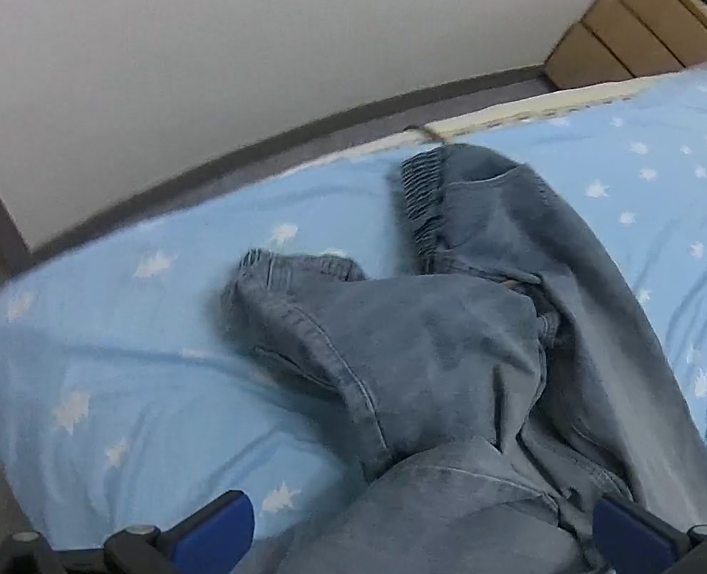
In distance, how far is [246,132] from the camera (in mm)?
1154

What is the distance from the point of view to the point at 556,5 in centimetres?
125.3

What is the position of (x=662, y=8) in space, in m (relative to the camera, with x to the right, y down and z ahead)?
(0.807, -0.825, 1.138)

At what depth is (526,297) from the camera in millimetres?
444

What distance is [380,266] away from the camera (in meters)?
0.52

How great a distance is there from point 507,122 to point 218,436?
0.54 meters

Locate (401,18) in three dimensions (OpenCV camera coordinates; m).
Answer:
(0.086, -0.602, 1.062)

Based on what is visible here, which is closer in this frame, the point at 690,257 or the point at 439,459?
the point at 439,459

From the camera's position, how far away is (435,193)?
0.50 meters

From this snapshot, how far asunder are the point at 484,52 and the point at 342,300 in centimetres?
123.6

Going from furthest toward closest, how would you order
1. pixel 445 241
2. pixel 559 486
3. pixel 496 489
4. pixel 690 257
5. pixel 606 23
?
pixel 606 23
pixel 690 257
pixel 445 241
pixel 559 486
pixel 496 489

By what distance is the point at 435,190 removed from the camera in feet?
1.65

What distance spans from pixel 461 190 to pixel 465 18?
0.91m

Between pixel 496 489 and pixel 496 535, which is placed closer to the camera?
pixel 496 489

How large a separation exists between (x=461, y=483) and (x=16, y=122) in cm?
85.2

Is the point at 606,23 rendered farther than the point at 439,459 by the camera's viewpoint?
Yes

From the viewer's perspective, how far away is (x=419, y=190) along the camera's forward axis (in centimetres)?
52.4

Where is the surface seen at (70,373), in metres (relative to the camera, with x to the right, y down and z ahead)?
(-0.251, 0.065, 0.412)

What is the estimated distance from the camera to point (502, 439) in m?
0.41

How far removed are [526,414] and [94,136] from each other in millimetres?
874

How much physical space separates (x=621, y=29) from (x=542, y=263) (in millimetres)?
1228

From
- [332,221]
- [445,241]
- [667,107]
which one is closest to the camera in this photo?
[445,241]

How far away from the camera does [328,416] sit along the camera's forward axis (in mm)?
437
